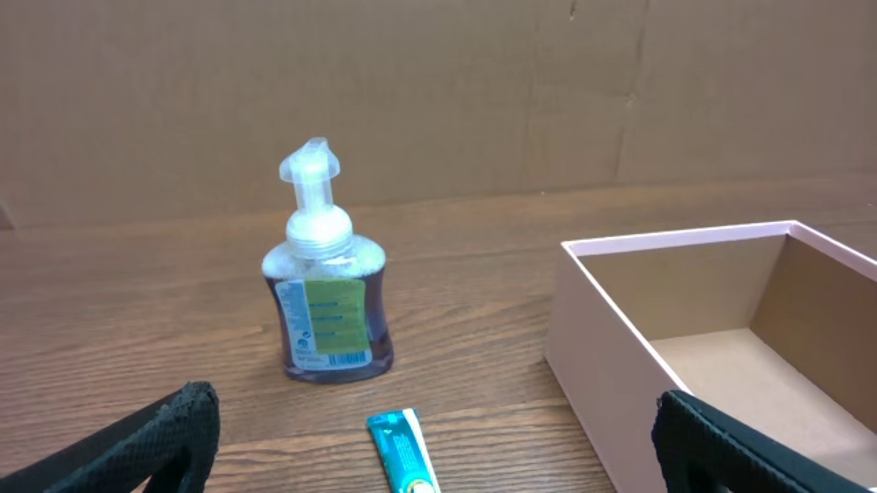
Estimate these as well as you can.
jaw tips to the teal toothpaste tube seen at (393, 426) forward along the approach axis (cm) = 13.5
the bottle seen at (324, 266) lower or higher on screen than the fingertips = higher
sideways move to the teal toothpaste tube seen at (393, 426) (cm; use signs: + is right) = -2.9
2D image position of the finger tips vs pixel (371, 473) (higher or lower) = higher
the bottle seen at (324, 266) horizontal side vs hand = left
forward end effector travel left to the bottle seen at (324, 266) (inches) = 6.9
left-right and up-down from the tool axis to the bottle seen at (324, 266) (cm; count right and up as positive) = (-7.3, -6.1)
